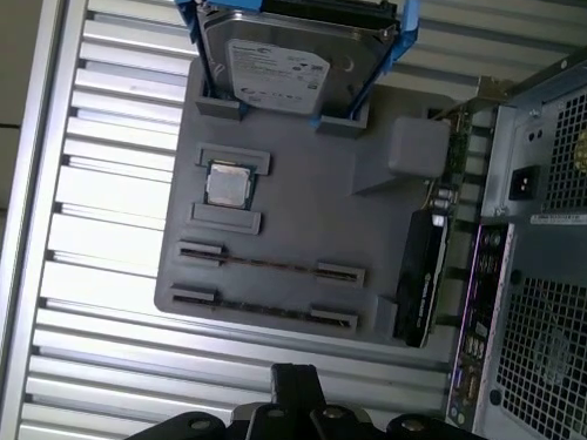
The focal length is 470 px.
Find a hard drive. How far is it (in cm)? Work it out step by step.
Pixel: (292, 49)
Opposite edges: (188, 24), (387, 69)
Apparent span = sqrt((387 - 188)**2 + (69 - 24)**2) = 204 px
Real span ~ 11.0 cm
Depth = focal length * real span / apparent span = 470 * 11.0 / 204 = 25.3 cm
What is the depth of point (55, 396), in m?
0.38
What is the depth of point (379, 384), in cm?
38.1
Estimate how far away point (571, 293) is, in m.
0.26
